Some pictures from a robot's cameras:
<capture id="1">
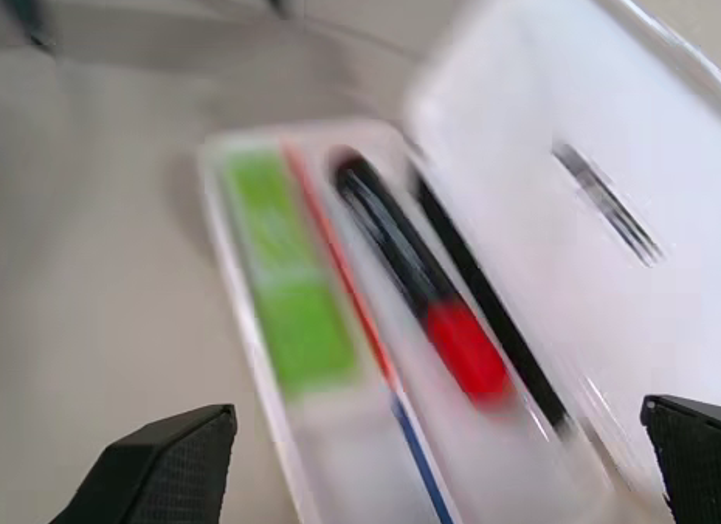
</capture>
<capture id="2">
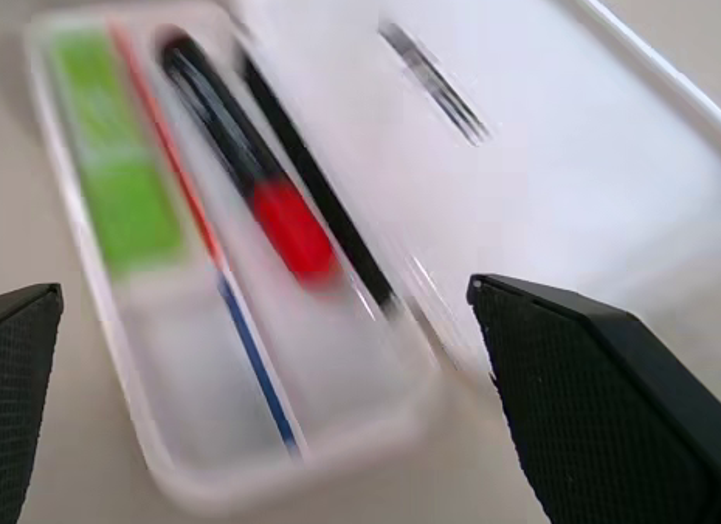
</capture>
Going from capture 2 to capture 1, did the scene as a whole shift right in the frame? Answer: Yes
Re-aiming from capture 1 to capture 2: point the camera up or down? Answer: Down
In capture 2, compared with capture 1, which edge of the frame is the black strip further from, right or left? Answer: Right
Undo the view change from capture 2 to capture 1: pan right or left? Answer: Right
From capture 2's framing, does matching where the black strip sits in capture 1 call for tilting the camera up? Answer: Yes
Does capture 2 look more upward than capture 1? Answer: No
